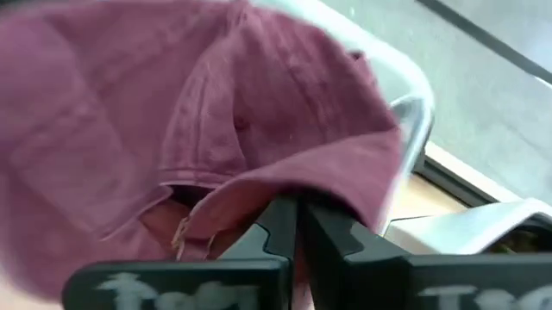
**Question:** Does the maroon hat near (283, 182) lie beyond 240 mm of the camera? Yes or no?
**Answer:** No

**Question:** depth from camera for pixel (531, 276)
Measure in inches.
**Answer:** Approx. 1.4 in

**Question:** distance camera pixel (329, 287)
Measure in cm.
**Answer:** Approx. 7.2 cm

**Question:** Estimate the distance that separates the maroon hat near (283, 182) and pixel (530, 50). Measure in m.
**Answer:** Approx. 1.978 m

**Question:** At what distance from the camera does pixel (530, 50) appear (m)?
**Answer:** Approx. 1.453 m

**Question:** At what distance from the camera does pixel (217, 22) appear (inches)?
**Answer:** Approx. 6.5 in

